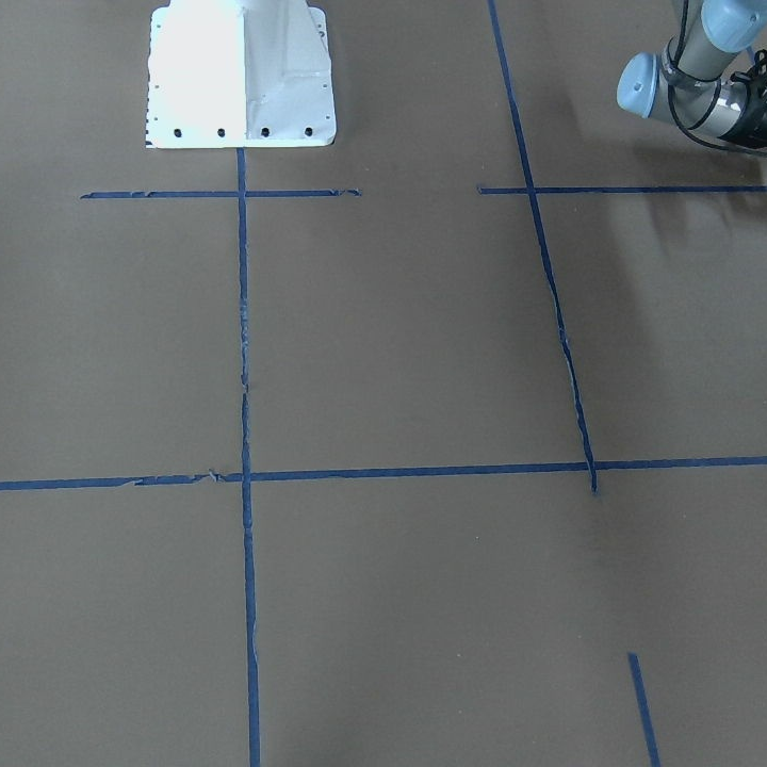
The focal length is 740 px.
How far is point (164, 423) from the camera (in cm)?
85.9
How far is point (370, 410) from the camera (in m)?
0.882
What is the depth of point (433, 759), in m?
0.727
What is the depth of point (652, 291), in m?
0.968
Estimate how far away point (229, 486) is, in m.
0.838
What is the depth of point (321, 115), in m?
1.048
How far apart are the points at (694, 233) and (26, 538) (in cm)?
94.5
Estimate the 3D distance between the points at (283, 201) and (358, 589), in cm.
52.4
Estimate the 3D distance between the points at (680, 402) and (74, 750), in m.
0.788
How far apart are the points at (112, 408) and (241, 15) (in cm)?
50.4
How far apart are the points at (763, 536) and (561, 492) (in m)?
0.232
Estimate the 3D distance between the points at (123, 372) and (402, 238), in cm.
40.6
